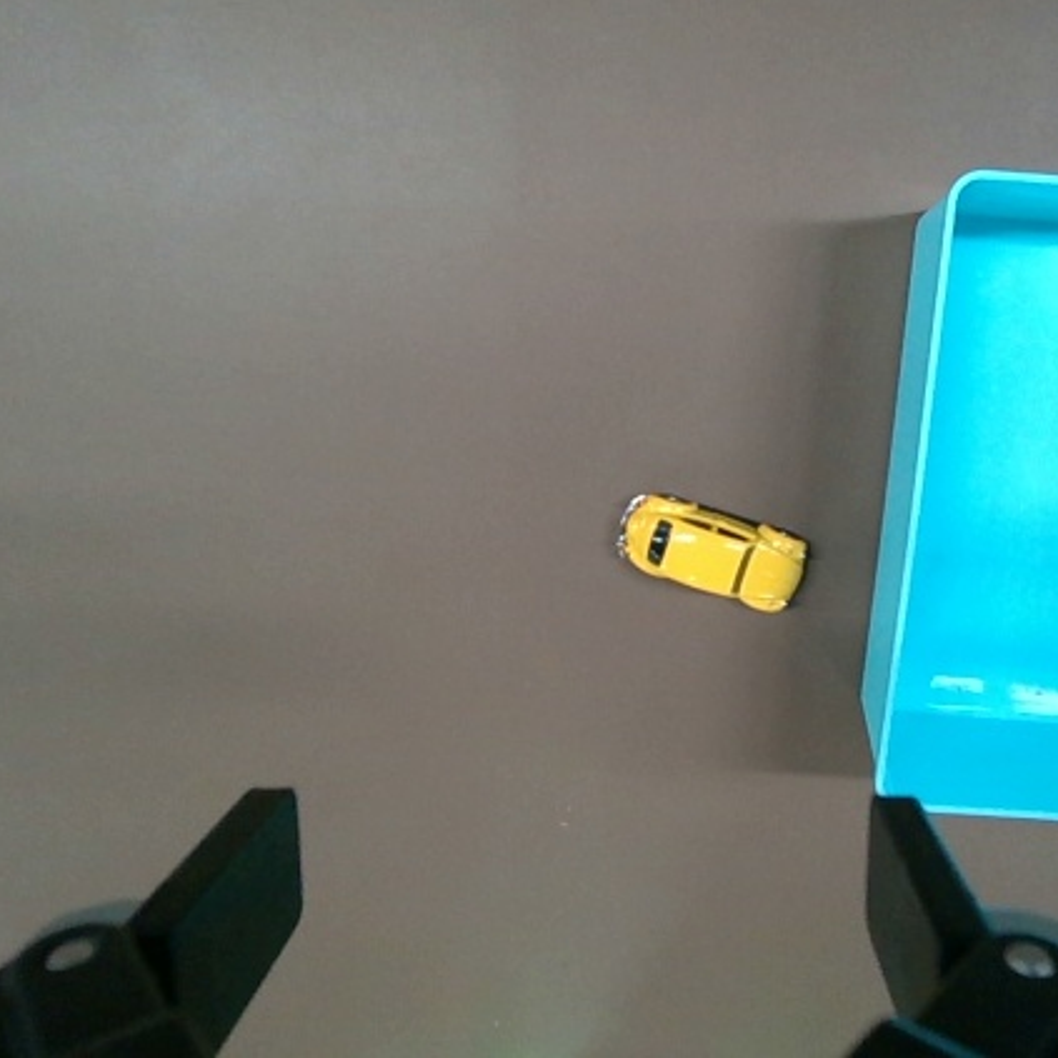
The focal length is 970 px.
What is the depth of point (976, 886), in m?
0.614
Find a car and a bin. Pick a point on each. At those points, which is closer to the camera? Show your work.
Car: at (714, 559), depth ≈ 54.8 cm
Bin: at (901, 483), depth ≈ 49.8 cm
Depths: 49.8 < 54.8
Closer: bin
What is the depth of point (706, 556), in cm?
54.8
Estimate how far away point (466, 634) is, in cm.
59.4
